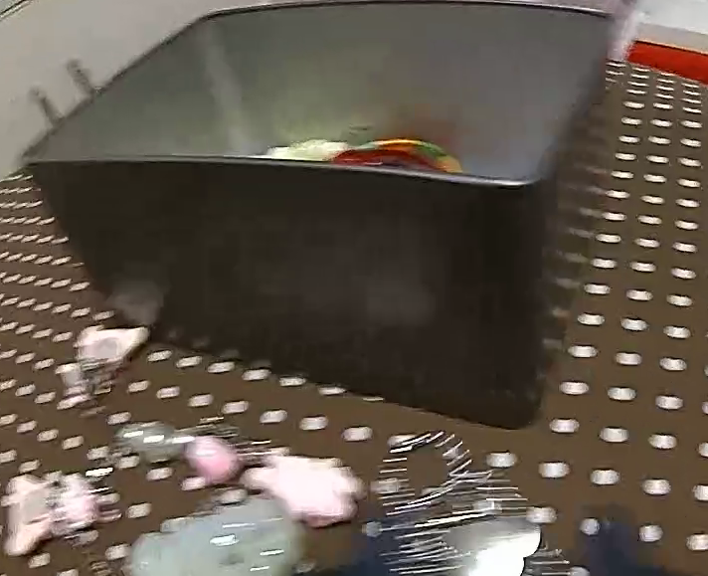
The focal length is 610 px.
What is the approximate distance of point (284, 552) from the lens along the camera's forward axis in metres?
0.12

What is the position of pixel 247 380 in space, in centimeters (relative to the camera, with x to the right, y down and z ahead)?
(-3.0, 2.4, 16.7)

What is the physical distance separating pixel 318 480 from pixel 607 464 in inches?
2.55

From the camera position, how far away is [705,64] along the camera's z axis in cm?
103.7

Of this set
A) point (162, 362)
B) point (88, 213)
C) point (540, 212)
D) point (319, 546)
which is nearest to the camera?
point (540, 212)

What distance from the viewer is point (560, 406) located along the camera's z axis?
0.14 metres

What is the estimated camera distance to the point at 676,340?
144 millimetres

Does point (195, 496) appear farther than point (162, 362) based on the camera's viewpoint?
No

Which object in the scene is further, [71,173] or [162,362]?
[162,362]

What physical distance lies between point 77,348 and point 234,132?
97mm

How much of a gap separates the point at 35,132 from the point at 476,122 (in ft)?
2.46

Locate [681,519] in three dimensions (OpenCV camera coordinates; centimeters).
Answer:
(6.9, 4.9, 11.0)

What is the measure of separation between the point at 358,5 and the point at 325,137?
5.5 centimetres

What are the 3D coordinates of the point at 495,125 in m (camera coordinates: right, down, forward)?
(0.043, -0.052, 0.187)

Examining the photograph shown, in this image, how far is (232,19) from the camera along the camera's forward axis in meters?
0.20

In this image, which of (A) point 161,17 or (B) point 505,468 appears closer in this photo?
(B) point 505,468

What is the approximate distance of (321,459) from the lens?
14.3cm

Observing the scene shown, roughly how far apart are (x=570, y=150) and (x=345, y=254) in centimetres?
4.7

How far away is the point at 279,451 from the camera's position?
0.455 ft

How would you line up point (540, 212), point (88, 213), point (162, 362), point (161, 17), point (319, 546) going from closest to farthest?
point (540, 212) → point (319, 546) → point (88, 213) → point (162, 362) → point (161, 17)

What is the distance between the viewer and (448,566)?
11.6 cm

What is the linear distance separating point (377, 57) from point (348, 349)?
0.10m

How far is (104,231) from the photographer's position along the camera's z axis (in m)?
0.15
